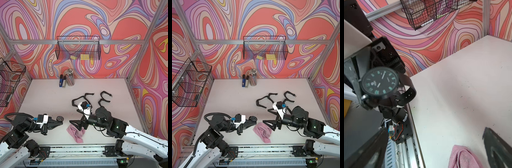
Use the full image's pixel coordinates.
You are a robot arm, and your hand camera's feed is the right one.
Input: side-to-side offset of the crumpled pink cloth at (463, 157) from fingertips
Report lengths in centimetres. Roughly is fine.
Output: 8 cm to the right
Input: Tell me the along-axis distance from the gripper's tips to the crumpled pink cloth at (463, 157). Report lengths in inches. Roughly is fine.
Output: 4 in
